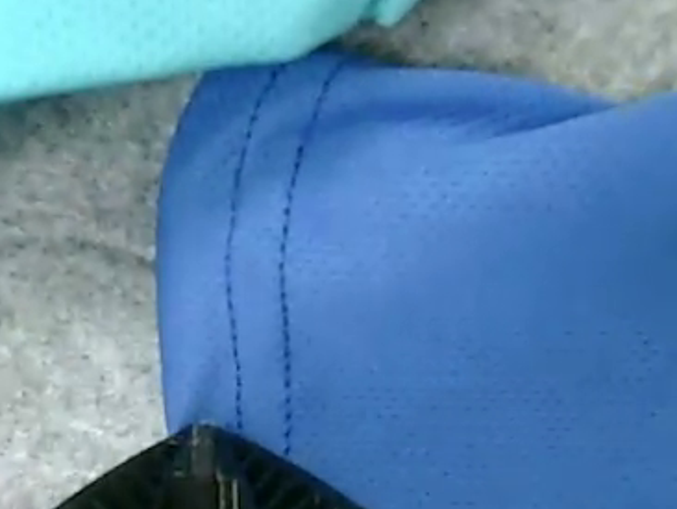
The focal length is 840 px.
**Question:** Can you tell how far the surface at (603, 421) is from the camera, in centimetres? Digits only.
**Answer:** 11.8

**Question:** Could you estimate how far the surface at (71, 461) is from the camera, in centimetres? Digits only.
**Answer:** 12.1

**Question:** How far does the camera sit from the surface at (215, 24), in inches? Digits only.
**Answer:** 3.5

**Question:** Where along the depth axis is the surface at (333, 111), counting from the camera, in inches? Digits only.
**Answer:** 4.6

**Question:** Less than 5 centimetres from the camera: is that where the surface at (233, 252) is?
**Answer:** nope

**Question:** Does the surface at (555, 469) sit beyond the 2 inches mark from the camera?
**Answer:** yep

